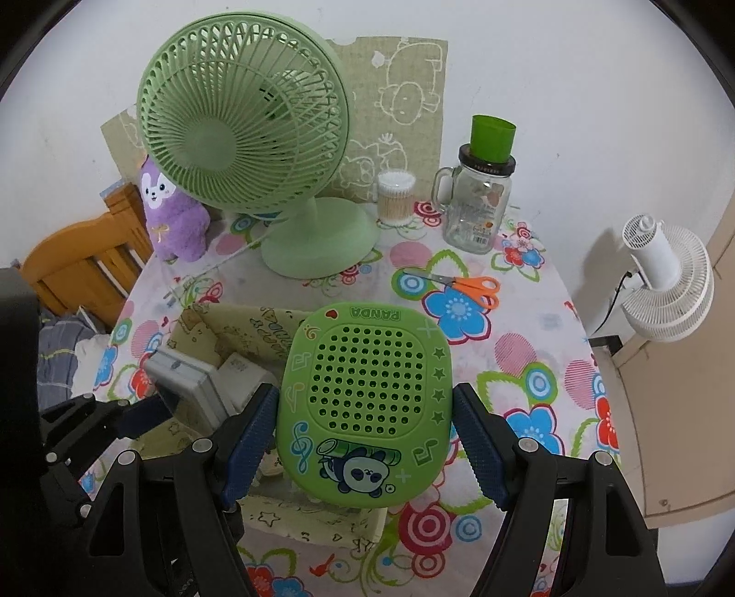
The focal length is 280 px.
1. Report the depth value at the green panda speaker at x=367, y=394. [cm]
It's roughly 11.3 centimeters from the lens.
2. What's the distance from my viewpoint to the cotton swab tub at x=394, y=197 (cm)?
Roughly 37.4 centimeters.
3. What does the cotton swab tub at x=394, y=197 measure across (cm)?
5.3 centimeters wide.
